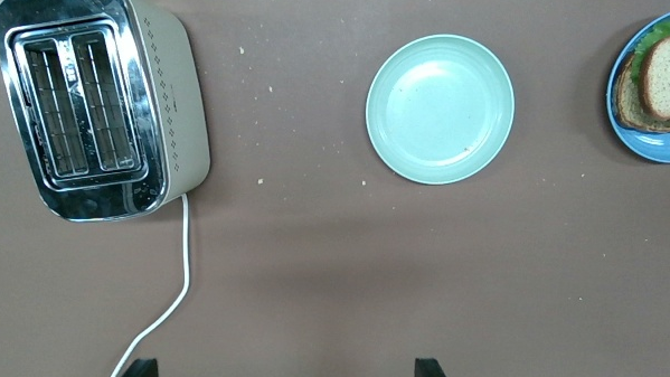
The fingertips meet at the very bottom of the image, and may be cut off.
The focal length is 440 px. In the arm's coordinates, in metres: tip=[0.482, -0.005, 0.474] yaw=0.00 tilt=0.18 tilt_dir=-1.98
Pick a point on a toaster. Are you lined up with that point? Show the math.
Toaster: pixel (96, 62)
Where the gripper would land: (332, 163)
Error right in the image: about -0.244 m
Error up in the image: about 0.137 m
Image right, in the arm's axes = (cos(yaw), sin(yaw)) = (cos(0.00), sin(0.00)) = (1.000, 0.000)
Image up, in the arm's axes = (-sin(yaw), cos(yaw)) = (0.000, 1.000)
Move = error right * image right + error up * image up = -0.244 * (1.000, 0.000) + 0.137 * (0.000, 1.000) = (-0.244, 0.137) m
Goal = tip + move = (0.482, -0.005) + (-0.244, 0.137) = (0.238, 0.132) m
Length of the move = sqrt((-0.244)^2 + 0.137^2) = 0.280 m
Lined up (within 0.02 m)? 0.280 >= 0.02, so no
